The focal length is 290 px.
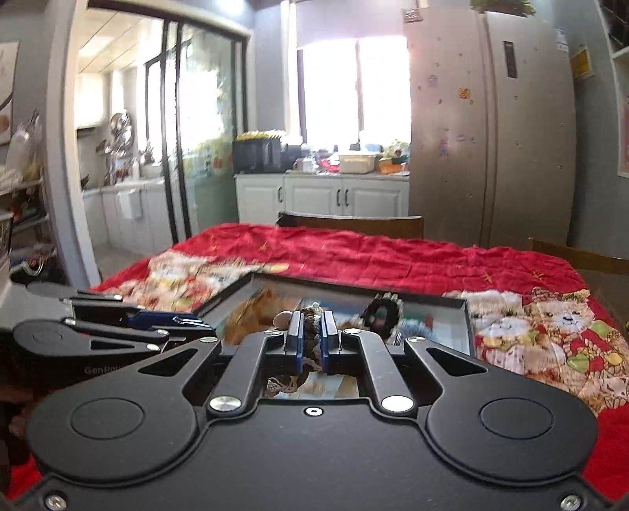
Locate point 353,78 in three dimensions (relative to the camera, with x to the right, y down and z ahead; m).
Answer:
(0.332, -1.368, 2.078)

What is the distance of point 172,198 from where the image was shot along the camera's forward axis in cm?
186.4

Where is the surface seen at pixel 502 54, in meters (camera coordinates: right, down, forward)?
(0.919, -0.936, 0.961)

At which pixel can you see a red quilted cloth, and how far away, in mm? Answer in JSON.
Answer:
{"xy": [393, 255], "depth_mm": 581}

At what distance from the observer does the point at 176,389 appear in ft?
0.185

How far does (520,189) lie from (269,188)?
1.663m

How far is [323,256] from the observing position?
595 mm

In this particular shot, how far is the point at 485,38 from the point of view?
0.964 m

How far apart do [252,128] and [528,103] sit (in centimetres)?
215.8

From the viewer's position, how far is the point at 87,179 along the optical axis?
2.999 metres

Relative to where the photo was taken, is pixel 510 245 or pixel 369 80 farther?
pixel 369 80

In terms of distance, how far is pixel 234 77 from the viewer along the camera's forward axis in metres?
2.197

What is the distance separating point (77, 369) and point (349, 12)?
265.8 cm

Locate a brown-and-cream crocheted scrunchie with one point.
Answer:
(310, 345)

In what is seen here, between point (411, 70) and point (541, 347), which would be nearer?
point (541, 347)

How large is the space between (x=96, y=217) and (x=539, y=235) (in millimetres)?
4280

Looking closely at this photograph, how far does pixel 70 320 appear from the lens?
131mm

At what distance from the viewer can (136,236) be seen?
2.784m

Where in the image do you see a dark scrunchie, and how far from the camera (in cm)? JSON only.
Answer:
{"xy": [379, 312], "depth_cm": 35.7}

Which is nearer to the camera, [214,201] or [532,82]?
[532,82]
